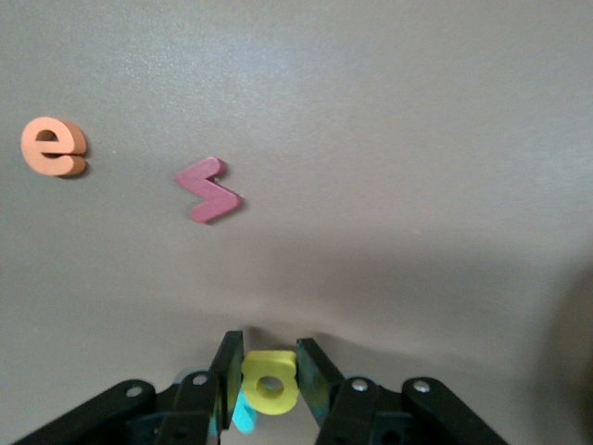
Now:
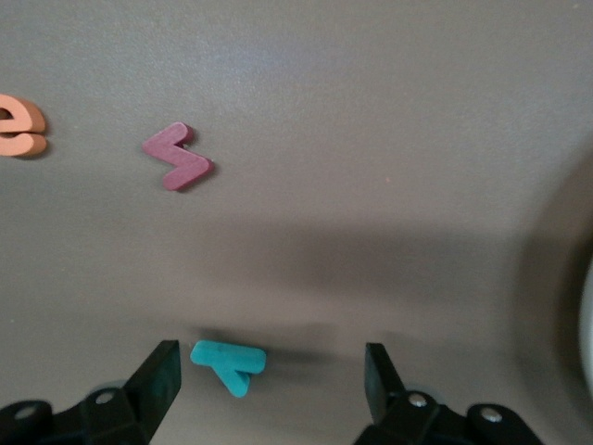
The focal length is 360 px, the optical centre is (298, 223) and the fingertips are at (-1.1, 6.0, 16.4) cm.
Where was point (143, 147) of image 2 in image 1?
[175, 178]
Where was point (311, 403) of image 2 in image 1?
out of view
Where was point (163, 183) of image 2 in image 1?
[191, 214]
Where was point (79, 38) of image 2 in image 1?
[126, 68]
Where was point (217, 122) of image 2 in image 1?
[249, 159]
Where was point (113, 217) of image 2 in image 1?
[140, 241]
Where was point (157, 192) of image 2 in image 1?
[184, 221]
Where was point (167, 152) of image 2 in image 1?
[198, 185]
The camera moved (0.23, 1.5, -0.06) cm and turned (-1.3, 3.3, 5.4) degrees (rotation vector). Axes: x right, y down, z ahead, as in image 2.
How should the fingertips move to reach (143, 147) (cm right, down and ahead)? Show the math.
Match in image 1: (175, 178)
Lens distortion: small
Without the rotation = (175, 178) rotated by (1.3, -3.3, -5.4) degrees = (147, 182)
Shift in y = 182 − 147 = 35 px
Pixels from centre = 182 − 223 = -41 px
Depth = (focal length × move down − pixels from centre × move ahead) / shift = (360 × 1.5 − (-41) × (-0.06)) / 35 = (540 − 2.46) / 35 = 537.54 / 35 = 15.4 cm
Right of the camera = (x − centre x) × depth / focal length = (143 − 298) × 15.4 / 360 = -6.6 cm
Down from the camera = (y − centre y) × depth / focal length = (147 − 223) × 15.4 / 360 = -3.3 cm
From the fingertips = (right, down, depth) − fingertips = (-6.6, -3.3, 15.4) − (-1.1, 6.0, 16.4) = (-5.5, -9.3, -1.0) cm
Between the fingers? no
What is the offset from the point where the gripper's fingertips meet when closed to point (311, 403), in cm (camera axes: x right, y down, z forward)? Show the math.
Match in image 1: out of view, so can't triangulate
Depth ≈ 18.0 cm
Right of the camera = (x − centre x) × depth / focal length = (311 − 298) × 18.0 / 360 = 0.7 cm
Down from the camera = (y − centre y) × depth / focal length = (403 − 223) × 18.0 / 360 = 9.0 cm
From the fingertips = (right, down, depth) − fingertips = (0.7, 9.0, 18.0) − (-1.1, 6.0, 16.4) = (1.8, 3.0, 1.6) cm
Between the fingers? no
